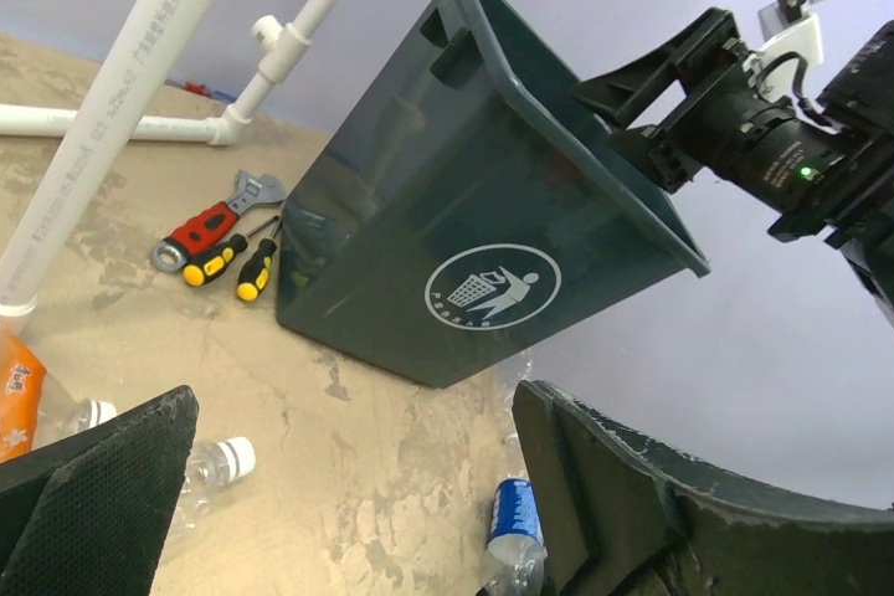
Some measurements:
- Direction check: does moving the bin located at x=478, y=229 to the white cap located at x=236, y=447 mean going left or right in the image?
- Left.
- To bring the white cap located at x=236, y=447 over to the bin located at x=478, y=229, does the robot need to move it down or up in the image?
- Up.
